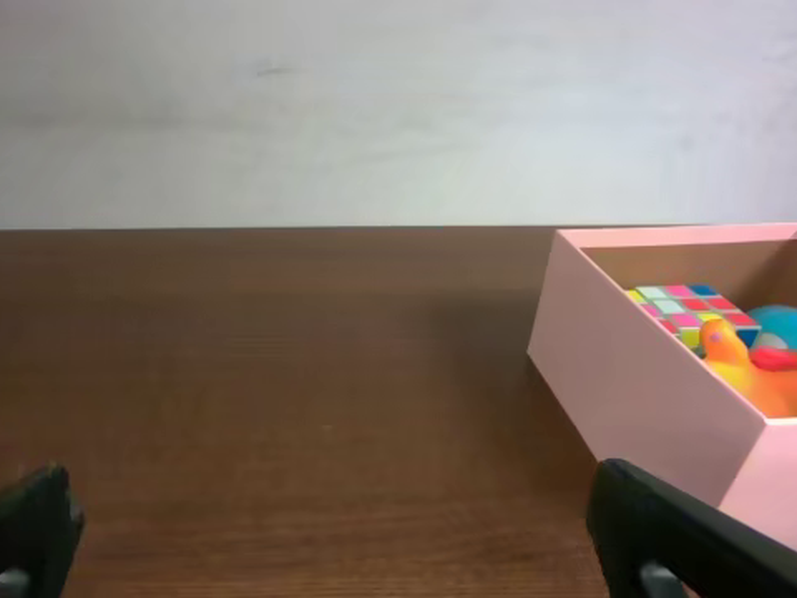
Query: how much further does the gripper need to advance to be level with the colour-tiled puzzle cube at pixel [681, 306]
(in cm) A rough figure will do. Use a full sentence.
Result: Measured along the approach axis, the fingertips are short of the colour-tiled puzzle cube at pixel [681, 306] by 26 centimetres.
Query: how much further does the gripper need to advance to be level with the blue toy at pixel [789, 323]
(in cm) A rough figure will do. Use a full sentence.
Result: Measured along the approach axis, the fingertips are short of the blue toy at pixel [789, 323] by 23 centimetres.
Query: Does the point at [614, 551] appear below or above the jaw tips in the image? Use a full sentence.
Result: In the image, the point at [614, 551] is below the jaw tips.
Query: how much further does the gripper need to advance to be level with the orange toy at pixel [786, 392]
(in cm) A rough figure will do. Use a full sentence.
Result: Measured along the approach axis, the fingertips are short of the orange toy at pixel [786, 392] by 16 centimetres.
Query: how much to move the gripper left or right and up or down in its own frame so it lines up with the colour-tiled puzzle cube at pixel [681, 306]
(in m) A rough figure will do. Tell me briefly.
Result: Go 0.23 metres to the right and 0.09 metres down.
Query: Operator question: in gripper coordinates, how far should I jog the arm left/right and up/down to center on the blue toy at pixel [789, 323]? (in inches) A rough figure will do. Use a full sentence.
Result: It's 12 inches to the right and 4 inches down in the gripper's frame.
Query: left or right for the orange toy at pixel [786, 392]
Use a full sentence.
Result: The orange toy at pixel [786, 392] lies to the gripper's right.
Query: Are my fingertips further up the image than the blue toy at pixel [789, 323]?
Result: No.
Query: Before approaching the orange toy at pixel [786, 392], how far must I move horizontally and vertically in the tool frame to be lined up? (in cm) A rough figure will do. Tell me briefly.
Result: It's 24 centimetres to the right and 10 centimetres down.
